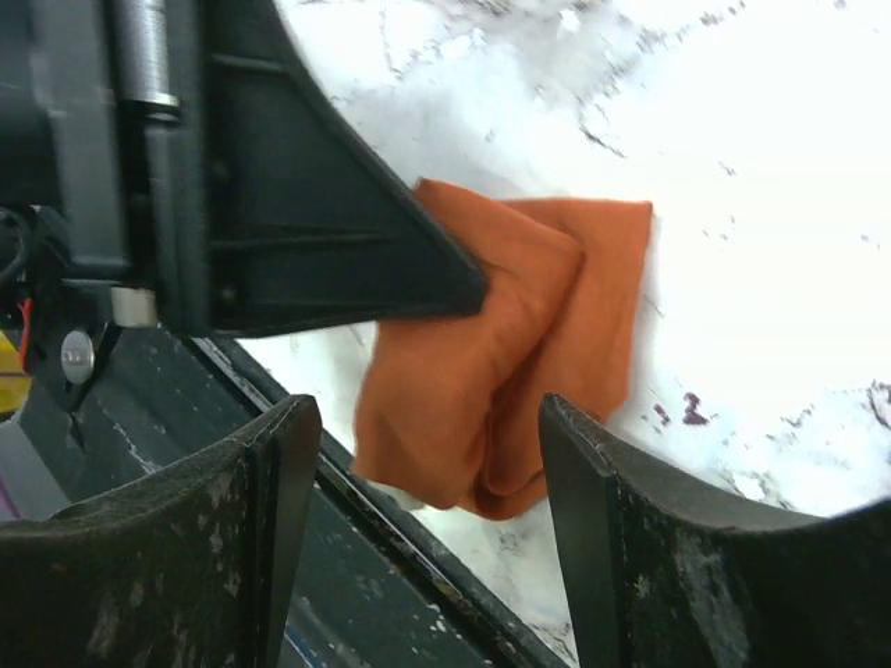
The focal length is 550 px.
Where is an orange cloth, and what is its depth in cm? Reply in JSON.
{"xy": [455, 386], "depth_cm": 16.3}
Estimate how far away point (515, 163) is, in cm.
18.8
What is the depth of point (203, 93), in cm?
11.1
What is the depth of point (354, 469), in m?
0.18
